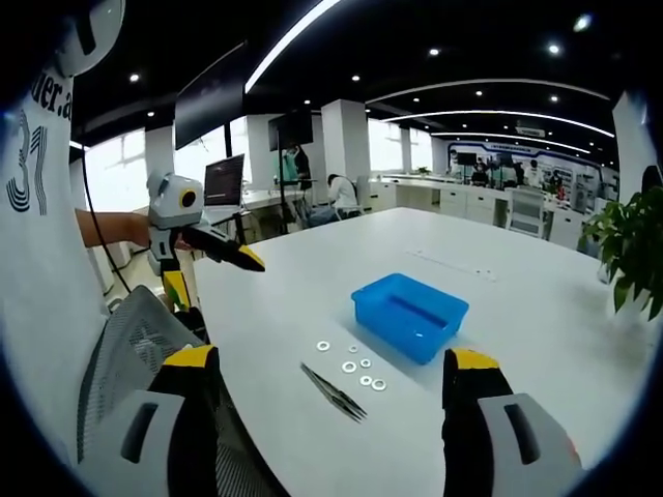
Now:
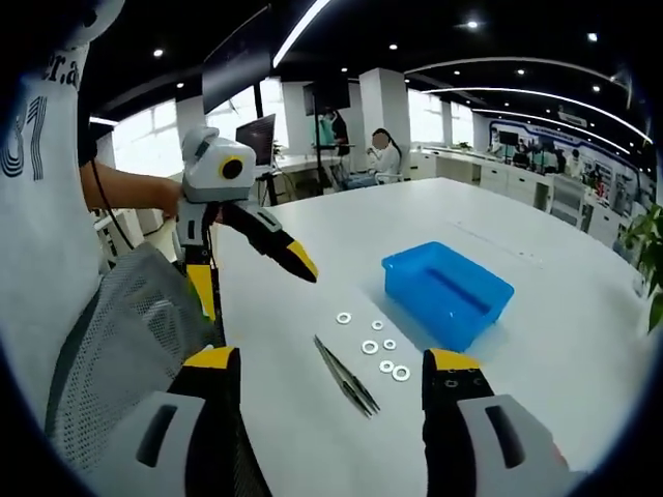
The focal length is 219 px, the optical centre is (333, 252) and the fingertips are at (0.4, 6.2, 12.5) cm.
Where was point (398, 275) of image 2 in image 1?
[366, 306]
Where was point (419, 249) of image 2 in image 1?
[382, 280]
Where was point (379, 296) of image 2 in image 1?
[352, 325]
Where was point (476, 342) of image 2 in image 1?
[438, 353]
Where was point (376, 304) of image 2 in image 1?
[350, 332]
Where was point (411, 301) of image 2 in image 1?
[380, 326]
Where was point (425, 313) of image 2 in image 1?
[392, 334]
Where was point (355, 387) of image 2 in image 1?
[342, 399]
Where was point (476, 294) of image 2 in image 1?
[435, 313]
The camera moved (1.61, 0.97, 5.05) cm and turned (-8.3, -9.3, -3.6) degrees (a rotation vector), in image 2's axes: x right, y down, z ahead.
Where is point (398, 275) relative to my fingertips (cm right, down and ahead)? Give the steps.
Same point in image 1: (366, 306)
Lens distortion: small
Without the rotation = (366, 306) rotated by (8.3, 9.3, 3.6) degrees = (400, 278)
Shift in y = 278 - 275 = 3 px, too small to triangulate
Estimated depth ≈ 28.1 cm
Right of the camera ≈ 8.6 cm
Down from the camera ≈ 3.1 cm
Offset = (right, down, depth) - fingertips = (8.6, 3.1, 28.1) - (0.4, 6.2, 12.5) = (8.2, -3.1, 15.6) cm
Between the fingers? no
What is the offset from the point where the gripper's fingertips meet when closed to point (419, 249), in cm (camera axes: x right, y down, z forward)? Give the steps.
Same point in image 1: (382, 280)
Lens distortion: small
Without the rotation = (382, 280) rotated by (8.3, 9.3, 3.6) degrees = (420, 253)
Shift in y = 253 - 249 = 4 px, too small to triangulate
Estimated depth ≈ 33.4 cm
Right of the camera ≈ 13.7 cm
Down from the camera ≈ -0.6 cm
Offset = (right, down, depth) - fingertips = (13.7, -0.6, 33.4) - (0.4, 6.2, 12.5) = (13.3, -6.8, 20.9) cm
Between the fingers? no
